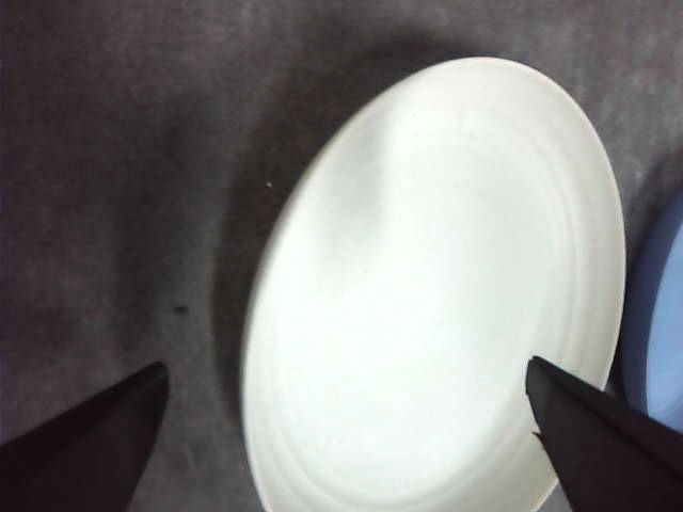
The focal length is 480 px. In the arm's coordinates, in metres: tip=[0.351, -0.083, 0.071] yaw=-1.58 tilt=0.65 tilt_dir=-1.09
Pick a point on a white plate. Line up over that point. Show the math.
White plate: pixel (446, 244)
Where the gripper would land: (279, 339)
Offset right in the image ~ 0.081 m
Offset up in the image ~ 0.028 m
Image right, in the arm's axes = (cos(yaw), sin(yaw)) = (cos(-1.58), sin(-1.58)) = (-0.009, -1.000)
Image up, in the arm's axes = (-sin(yaw), cos(yaw)) = (1.000, -0.009)
Move = offset right * image right + offset up * image up = 0.081 * (-0.009, -1.000) + 0.028 * (1.000, -0.009) = (0.027, -0.081) m
New position = tip + move = (0.351, -0.083) + (0.027, -0.081) = (0.378, -0.164) m
Distance to move = sqrt(0.027**2 + (-0.081)**2) = 0.085 m
Lined up already (within 0.02 m)? 0.085 >= 0.02, so no
